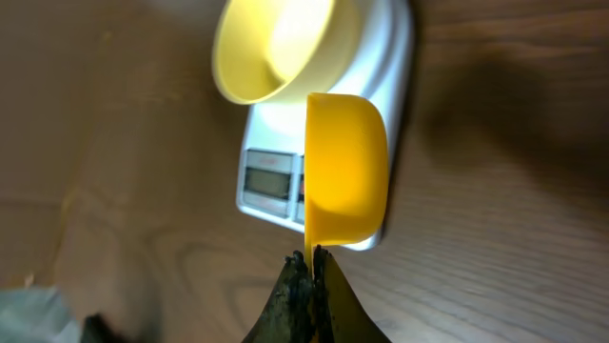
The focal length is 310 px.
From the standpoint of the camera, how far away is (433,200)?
0.666ft

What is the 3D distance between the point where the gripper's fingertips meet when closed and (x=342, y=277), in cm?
2.1

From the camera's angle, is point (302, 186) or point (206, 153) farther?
point (206, 153)

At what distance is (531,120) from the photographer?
0.573 feet

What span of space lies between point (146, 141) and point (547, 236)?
544 millimetres

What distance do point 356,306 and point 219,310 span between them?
303 millimetres

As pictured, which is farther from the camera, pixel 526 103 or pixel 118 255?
pixel 118 255

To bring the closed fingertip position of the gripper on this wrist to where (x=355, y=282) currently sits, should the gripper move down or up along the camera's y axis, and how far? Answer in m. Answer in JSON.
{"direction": "down", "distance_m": 0.049}

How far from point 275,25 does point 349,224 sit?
215 mm

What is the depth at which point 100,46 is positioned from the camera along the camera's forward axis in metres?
0.804

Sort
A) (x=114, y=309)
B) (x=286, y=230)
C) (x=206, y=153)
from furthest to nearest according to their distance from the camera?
1. (x=114, y=309)
2. (x=206, y=153)
3. (x=286, y=230)

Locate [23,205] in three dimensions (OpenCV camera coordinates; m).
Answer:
(-0.660, 0.084, 0.725)

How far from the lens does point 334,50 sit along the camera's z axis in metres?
0.195

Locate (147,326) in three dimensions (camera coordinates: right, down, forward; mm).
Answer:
(-214, 216, 424)

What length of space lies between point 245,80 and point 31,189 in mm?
783

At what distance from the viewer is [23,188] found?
722 millimetres

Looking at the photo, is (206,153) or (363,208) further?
(206,153)

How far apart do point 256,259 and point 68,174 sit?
2.409 ft

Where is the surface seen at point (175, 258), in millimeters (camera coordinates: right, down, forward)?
(-164, 116, 401)

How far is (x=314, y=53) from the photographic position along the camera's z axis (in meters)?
0.181

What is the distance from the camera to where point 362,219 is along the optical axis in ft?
0.334

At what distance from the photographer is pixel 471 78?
0.200 metres

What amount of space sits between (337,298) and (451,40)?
0.209 metres

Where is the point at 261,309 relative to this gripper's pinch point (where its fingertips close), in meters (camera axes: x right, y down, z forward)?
(-0.037, 0.095, 0.193)

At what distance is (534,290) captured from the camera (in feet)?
0.531

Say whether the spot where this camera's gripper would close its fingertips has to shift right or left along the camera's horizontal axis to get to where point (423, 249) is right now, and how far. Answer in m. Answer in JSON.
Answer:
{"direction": "right", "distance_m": 0.080}

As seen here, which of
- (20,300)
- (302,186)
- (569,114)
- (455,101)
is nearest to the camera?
(569,114)
